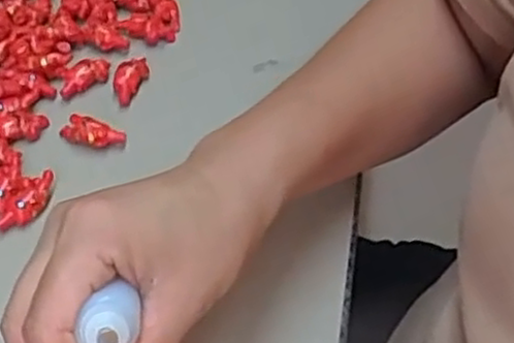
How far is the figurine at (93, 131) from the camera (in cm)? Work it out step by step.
Edge pixels: (62, 127), (126, 142)
True span ~ 4.0 cm
Span in pixels = sqrt((126 - 62)**2 + (142 - 127)**2) = 66 px
Focal length ~ 740 px
Depth = focal length * true span / span in pixels = 740 * 4.0 / 66 = 44.8 cm
